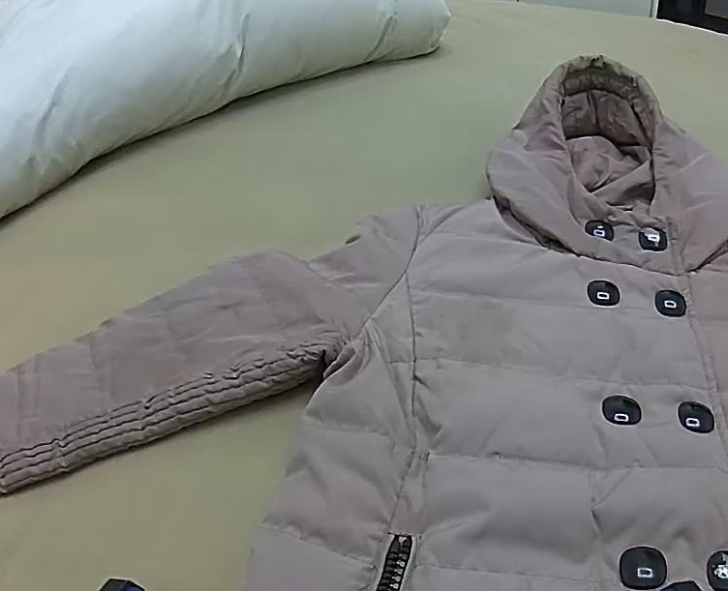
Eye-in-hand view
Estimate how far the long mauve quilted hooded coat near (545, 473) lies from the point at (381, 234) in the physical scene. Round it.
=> Just about 10 inches.
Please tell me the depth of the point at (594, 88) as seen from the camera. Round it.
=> That's 25 inches.
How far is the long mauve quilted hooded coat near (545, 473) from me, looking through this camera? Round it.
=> Close to 12 inches.
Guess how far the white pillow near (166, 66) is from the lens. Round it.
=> It's roughly 28 inches from the lens.
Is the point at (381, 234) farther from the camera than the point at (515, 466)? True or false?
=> True.
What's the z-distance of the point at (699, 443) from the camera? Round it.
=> It's about 12 inches away.
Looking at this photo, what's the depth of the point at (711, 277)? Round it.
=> 17 inches, roughly.
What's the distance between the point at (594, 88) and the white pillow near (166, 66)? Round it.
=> I get 21 inches.
